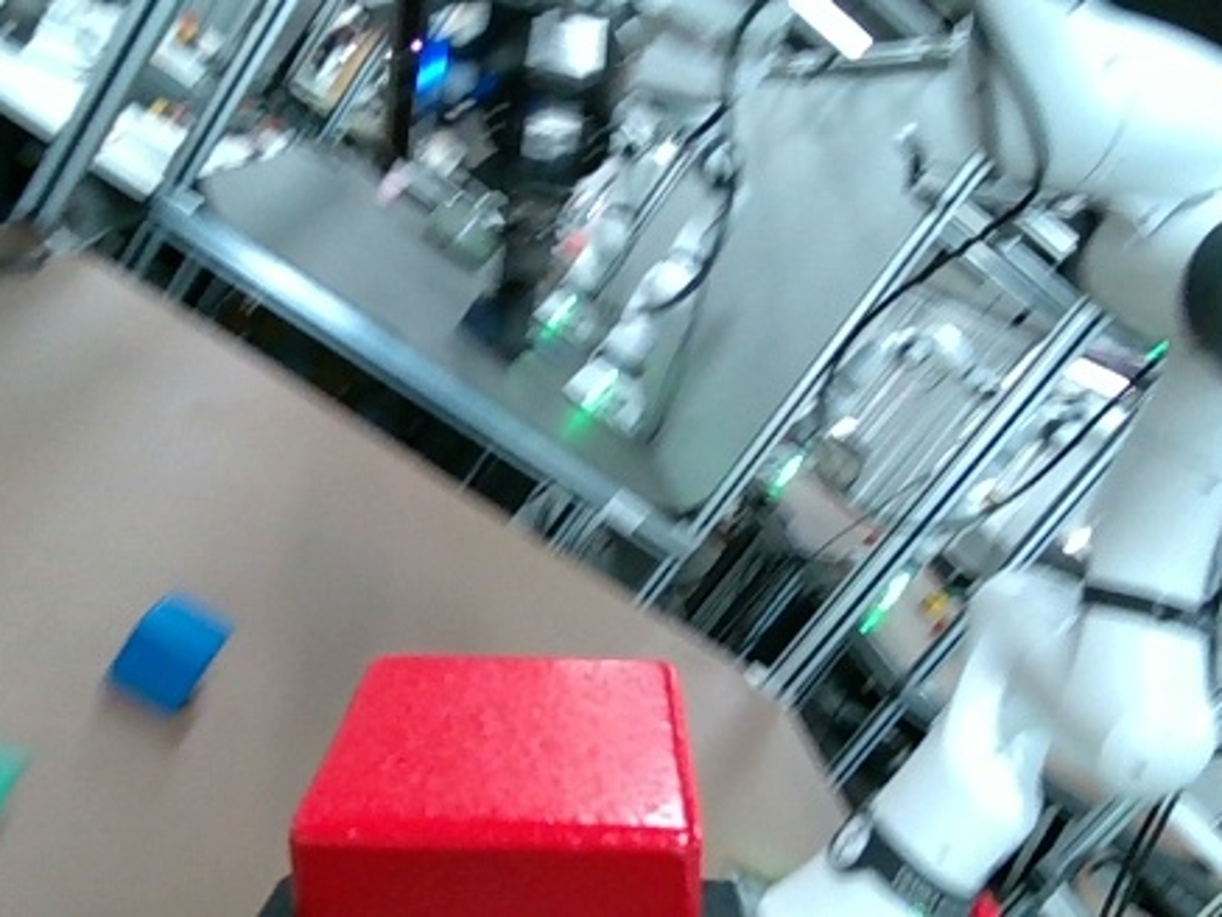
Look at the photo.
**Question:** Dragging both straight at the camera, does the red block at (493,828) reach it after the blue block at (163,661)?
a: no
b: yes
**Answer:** a

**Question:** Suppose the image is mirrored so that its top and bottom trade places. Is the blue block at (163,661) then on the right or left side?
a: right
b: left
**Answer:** b

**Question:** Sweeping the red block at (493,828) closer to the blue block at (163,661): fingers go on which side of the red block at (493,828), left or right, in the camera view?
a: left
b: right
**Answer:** b

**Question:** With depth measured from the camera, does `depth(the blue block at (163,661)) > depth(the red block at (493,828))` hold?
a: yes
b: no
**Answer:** a

